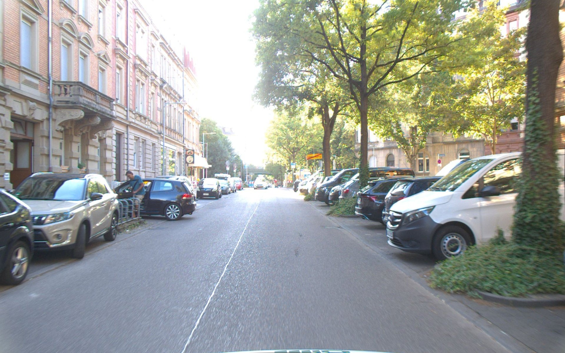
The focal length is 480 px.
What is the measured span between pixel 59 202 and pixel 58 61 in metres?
13.0

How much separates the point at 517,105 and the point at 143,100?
24.2m

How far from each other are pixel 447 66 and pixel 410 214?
11.4 metres

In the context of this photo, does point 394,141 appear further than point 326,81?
Yes

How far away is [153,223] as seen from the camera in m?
16.3

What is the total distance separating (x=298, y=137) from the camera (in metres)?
69.7

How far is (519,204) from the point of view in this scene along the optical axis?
684 centimetres

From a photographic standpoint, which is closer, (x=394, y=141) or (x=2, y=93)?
(x=2, y=93)

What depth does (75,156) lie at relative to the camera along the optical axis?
21.7m

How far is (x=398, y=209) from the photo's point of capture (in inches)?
350

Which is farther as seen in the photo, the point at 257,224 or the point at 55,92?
the point at 55,92

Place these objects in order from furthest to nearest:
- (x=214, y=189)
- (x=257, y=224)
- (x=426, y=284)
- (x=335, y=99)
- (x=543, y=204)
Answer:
(x=214, y=189) → (x=335, y=99) → (x=257, y=224) → (x=426, y=284) → (x=543, y=204)

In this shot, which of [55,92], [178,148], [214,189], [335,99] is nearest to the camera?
[55,92]

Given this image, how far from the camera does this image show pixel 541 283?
229 inches

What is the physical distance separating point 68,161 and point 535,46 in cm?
2009

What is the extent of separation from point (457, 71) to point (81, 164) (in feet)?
58.2

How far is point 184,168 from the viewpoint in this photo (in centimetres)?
4948

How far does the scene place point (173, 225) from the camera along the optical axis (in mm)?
15711

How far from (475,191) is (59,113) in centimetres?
1763

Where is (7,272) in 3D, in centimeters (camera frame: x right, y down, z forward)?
(-403, 136, 684)

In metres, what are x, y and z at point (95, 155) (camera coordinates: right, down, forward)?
(-9.92, -0.91, 24.60)

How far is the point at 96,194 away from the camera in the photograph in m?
9.96

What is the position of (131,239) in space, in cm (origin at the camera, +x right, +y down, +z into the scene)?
(-407, 163, 1238)
